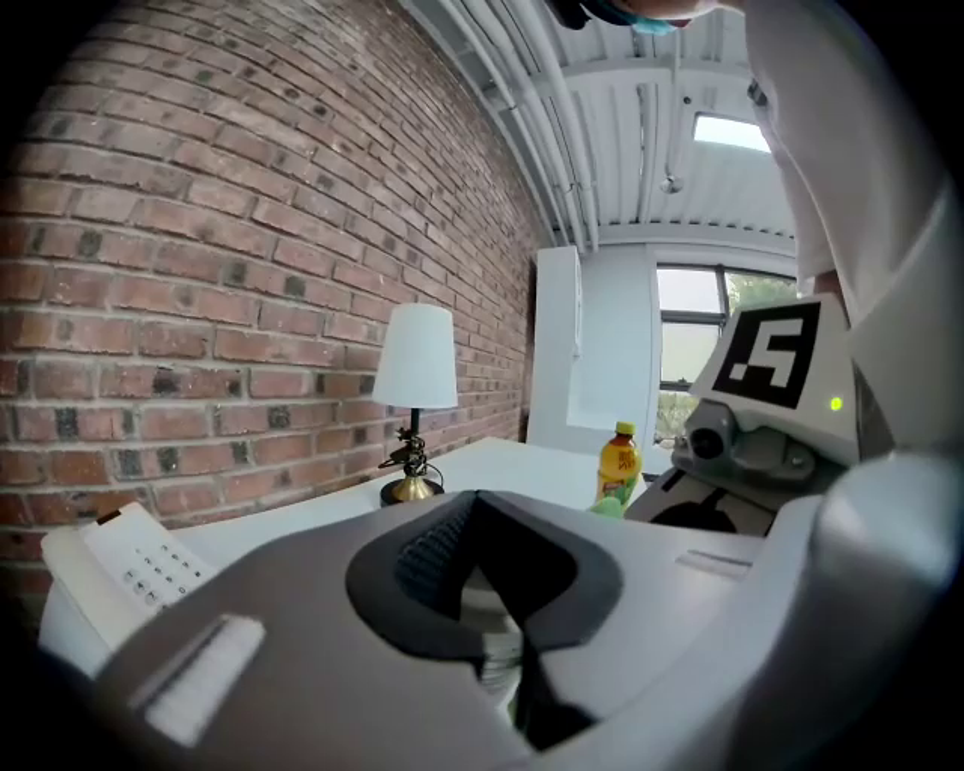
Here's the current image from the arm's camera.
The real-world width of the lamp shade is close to 12.5cm.
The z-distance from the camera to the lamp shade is 36.0cm.
